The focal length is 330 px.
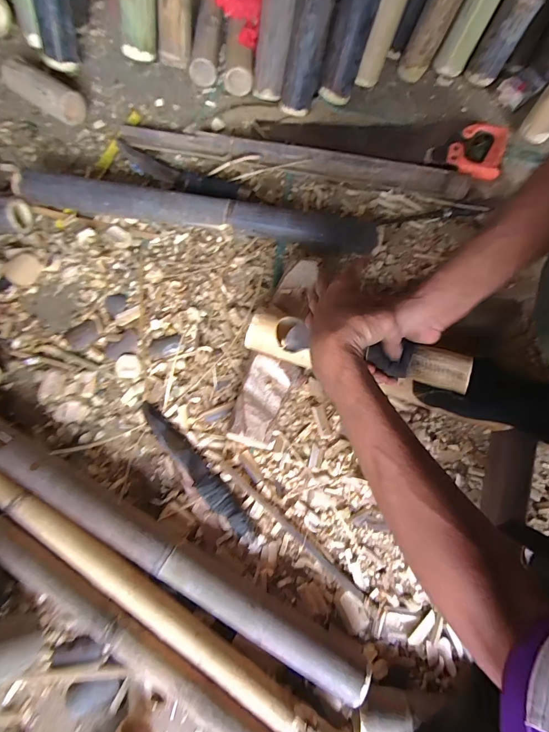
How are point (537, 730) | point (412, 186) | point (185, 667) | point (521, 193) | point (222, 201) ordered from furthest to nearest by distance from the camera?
point (412, 186)
point (222, 201)
point (185, 667)
point (521, 193)
point (537, 730)

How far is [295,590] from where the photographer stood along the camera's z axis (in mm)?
489

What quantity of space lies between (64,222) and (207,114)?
1.189 feet

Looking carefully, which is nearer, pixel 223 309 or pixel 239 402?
pixel 239 402

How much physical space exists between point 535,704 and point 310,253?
61.2 centimetres

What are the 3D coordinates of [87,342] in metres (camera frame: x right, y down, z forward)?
(-0.324, -0.039, 0.571)

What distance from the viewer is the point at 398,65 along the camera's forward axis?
755 mm

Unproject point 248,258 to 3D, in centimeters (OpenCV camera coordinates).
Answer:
(-5.0, -19.9, 62.9)

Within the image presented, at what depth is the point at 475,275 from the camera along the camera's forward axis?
35.7 cm

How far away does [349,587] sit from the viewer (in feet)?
1.61

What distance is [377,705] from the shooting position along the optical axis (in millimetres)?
417

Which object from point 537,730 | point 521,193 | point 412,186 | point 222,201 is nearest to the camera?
point 537,730

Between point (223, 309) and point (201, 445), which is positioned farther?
point (223, 309)

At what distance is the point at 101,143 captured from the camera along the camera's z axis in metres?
0.68

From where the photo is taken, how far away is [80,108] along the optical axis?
0.65 metres

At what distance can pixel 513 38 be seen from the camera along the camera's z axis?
0.69 m

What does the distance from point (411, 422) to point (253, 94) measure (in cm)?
72.8

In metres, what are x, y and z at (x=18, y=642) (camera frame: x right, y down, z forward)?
(-0.332, 0.359, 0.412)

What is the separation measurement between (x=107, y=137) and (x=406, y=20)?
0.65 m

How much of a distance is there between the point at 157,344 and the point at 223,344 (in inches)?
4.45

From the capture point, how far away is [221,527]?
0.51 meters

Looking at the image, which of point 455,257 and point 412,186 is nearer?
point 455,257

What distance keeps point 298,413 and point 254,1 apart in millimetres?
804
